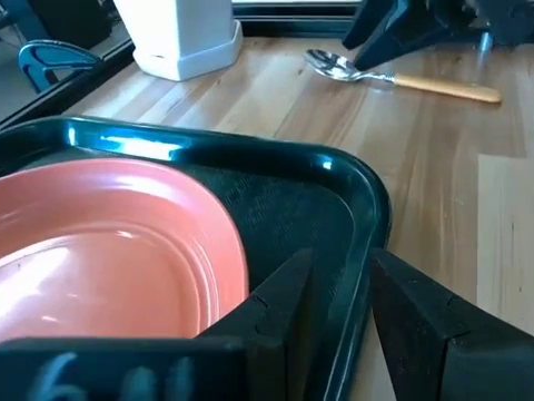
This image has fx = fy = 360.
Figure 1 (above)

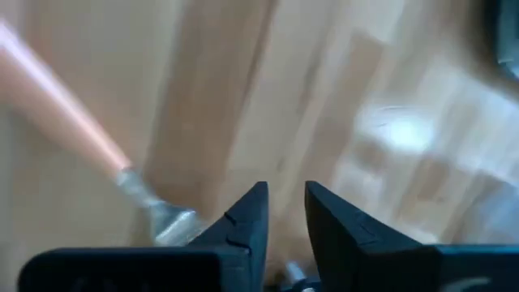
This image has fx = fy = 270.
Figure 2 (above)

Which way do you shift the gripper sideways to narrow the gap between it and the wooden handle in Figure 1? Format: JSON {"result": "right"}
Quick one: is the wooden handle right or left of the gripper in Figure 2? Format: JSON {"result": "left"}
